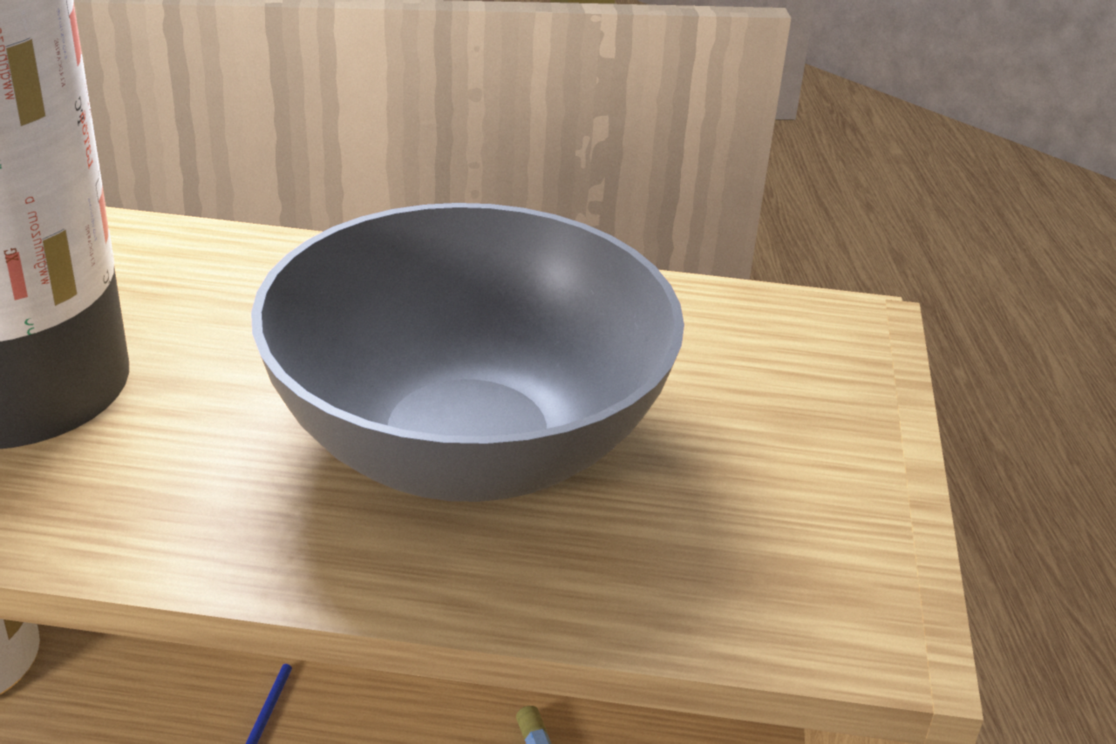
- Compare the depth of the surface at column 121, row 262 and the surface at column 516, row 492; which is closer to the camera?
- The surface at column 516, row 492.
- Give the depth of the bowl at column 466, row 346 relative to the camera. Report lengths in inches.
- 18.8 inches.
- I'd like the distance from the camera to the surface at column 445, row 73. Report lengths in inches.
- 40.5 inches.
- How far apart, point to point, are the bowl at column 466, row 346 and the surface at column 255, row 444, in inches?
- 3.2 inches.
- Give me the depth of the surface at column 201, row 409. Report lengths in inches.
- 17.9 inches.
- How far into the scene is the surface at column 261, row 463, counting from the camera, in inches?
- 17.1 inches.
- what is distance of the surface at column 69, row 558 to the camera
Report lengths in inches.
- 15.6 inches.
